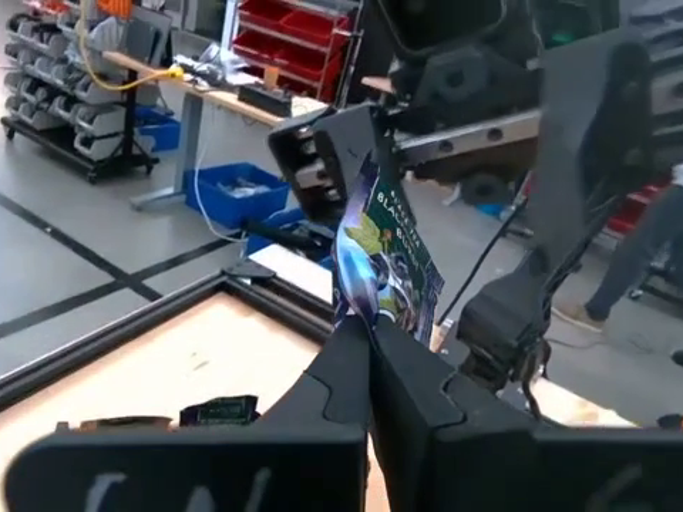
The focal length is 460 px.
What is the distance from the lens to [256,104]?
2.089 metres

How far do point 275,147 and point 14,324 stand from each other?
1.821 meters

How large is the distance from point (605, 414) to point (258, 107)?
1.851 metres

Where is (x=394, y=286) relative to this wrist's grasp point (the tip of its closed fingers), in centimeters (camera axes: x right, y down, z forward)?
(0.8, -1.2, 1.5)

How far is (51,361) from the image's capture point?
44.2 centimetres

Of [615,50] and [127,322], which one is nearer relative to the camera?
[615,50]

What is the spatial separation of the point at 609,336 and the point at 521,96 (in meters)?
3.091

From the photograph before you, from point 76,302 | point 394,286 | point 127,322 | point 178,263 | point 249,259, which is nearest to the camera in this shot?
point 394,286

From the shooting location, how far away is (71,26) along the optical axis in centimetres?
241.8

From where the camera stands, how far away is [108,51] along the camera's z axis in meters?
2.347

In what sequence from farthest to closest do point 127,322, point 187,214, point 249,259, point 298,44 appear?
point 298,44
point 187,214
point 249,259
point 127,322

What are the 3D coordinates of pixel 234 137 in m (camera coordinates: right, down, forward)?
(-0.867, -0.955, 3.686)

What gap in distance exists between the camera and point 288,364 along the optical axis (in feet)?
1.832

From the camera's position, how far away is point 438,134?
0.646ft

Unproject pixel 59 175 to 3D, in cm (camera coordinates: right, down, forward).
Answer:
(-170.6, -48.5, 271.1)

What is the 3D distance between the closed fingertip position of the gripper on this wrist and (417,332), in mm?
28

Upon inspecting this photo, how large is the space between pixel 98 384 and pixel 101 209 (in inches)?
92.30

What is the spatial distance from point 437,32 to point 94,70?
8.969 ft

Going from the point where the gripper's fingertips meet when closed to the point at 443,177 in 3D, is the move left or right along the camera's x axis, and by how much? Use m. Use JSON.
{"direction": "right", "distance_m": 0.039}

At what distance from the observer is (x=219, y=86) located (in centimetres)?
223.1

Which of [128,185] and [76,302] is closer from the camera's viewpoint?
[76,302]

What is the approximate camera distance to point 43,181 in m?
2.607

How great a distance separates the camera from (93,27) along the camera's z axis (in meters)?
2.338

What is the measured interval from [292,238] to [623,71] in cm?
223.3

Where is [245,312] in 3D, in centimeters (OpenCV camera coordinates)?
(-13.2, 7.7, 62.6)

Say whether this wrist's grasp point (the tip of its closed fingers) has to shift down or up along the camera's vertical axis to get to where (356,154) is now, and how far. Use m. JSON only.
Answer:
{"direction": "up", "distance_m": 0.061}

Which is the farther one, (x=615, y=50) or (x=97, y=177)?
(x=97, y=177)
